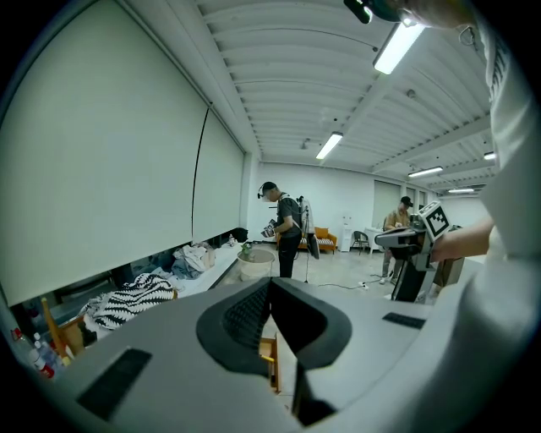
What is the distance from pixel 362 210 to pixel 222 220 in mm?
4166

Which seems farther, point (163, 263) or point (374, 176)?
point (374, 176)

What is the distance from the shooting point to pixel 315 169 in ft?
12.60

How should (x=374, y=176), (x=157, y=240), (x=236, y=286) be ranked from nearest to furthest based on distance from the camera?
(x=236, y=286) → (x=157, y=240) → (x=374, y=176)

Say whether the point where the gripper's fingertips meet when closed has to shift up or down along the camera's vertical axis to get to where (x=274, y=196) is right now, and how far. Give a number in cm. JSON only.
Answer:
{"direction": "up", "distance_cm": 31.5}

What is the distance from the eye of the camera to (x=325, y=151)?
8.300 ft

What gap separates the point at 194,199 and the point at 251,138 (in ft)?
6.71

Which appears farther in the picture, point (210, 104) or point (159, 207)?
point (210, 104)

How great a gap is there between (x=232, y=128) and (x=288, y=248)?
7.473ft

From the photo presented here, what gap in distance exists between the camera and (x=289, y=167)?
391.7 centimetres

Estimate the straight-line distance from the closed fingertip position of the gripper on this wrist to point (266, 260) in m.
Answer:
1.88

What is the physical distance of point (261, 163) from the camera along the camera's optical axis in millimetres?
3979

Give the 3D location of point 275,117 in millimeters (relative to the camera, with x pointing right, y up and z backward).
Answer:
(102, 1872, -2062)

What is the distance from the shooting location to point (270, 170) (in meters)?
3.95

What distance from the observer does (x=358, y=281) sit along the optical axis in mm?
1937

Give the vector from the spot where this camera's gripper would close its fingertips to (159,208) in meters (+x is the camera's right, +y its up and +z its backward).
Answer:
(-0.994, 0.121, -0.824)

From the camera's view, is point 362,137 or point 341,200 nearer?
point 362,137

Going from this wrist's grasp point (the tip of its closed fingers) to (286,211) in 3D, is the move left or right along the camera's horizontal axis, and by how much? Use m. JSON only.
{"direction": "right", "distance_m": 0.191}

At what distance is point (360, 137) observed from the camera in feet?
6.92

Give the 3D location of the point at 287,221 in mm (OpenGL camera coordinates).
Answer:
(216, -62, -1512)

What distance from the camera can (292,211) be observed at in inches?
62.21

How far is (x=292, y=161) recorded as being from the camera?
383.7 cm

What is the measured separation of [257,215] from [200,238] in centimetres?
244.4

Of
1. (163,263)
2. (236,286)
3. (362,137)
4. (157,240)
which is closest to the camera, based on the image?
(236,286)

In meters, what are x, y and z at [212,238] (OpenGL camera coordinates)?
(-1.071, -0.431, -2.261)

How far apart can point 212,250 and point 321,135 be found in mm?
3077

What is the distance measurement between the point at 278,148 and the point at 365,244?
409.3cm
